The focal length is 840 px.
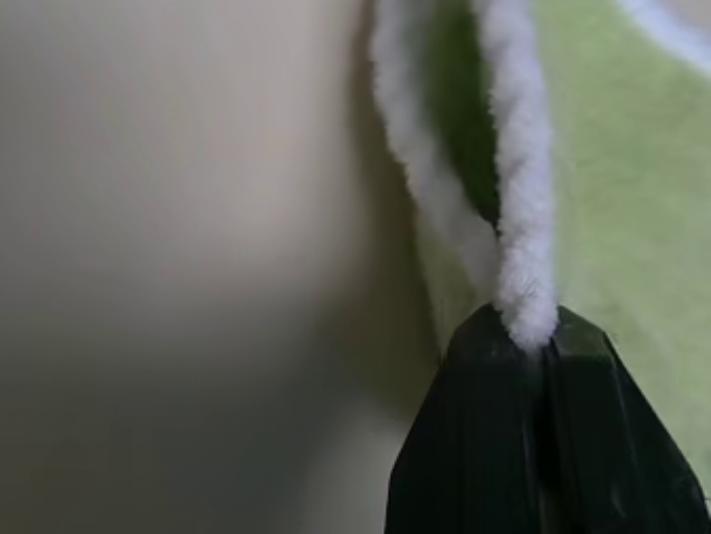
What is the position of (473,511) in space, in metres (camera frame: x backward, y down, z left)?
(-0.077, 0.023, -0.011)

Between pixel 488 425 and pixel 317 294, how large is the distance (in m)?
0.065

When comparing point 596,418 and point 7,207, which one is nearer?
point 596,418

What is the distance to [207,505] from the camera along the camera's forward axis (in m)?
0.135

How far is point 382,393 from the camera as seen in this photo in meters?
0.152

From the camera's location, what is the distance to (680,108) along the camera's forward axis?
16.0 centimetres

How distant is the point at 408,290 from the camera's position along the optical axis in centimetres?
15.6

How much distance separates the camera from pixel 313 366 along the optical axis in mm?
146

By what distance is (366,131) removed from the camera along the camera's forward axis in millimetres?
154

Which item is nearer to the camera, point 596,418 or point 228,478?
point 596,418

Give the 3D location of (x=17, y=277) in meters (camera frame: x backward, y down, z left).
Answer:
(-0.124, 0.002, 0.048)

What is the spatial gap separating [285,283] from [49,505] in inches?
1.92

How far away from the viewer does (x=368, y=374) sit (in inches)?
5.95

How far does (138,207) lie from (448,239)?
0.049m

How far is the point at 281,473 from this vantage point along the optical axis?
0.464 ft

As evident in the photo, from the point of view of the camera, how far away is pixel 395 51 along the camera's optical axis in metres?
0.140

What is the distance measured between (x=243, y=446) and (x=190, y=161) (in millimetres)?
47

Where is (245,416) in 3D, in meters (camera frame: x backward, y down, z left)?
(-0.139, 0.025, 0.018)

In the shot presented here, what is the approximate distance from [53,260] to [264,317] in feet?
0.113

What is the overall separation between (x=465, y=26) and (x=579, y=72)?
26 mm

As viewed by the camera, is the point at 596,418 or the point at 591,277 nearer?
the point at 596,418
